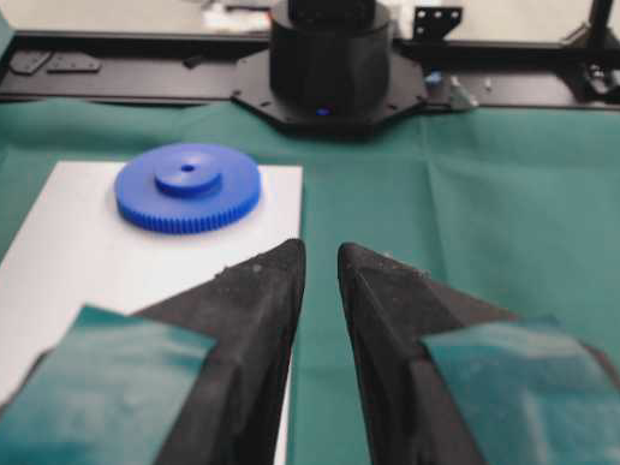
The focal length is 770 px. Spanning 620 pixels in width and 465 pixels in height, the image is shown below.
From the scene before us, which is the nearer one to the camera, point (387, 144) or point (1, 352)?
point (1, 352)

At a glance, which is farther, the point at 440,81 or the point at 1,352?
the point at 440,81

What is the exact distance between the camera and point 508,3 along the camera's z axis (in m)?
2.193

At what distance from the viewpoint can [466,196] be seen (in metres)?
0.602

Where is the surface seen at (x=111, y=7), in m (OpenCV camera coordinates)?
(-0.546, -0.617, 2.087)

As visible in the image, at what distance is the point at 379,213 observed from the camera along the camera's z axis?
0.580 metres

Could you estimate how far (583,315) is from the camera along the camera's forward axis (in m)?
0.499

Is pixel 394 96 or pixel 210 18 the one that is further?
pixel 210 18

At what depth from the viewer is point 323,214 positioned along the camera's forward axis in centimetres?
57.7

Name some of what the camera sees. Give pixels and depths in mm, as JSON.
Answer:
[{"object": "small gear", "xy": [186, 186], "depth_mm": 560}]

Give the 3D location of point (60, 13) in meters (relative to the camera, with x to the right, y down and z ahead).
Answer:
(-0.672, -0.589, 2.045)

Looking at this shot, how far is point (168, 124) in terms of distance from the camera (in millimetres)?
665

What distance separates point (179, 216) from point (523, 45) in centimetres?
44.0

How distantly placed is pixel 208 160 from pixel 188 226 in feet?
0.216

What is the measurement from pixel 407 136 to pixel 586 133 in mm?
159

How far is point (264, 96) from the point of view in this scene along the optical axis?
68.7 cm

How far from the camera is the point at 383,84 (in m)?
0.689

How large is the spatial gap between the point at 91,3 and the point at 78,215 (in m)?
1.725
